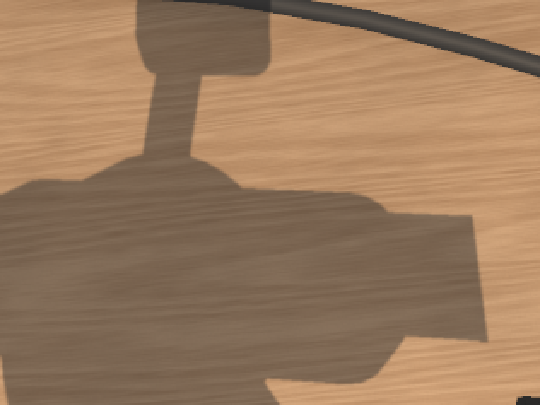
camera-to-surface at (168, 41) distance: 24.8 cm
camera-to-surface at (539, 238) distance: 20.4 cm
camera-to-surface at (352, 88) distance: 23.2 cm
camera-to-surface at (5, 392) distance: 20.5 cm
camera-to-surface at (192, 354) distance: 20.3 cm
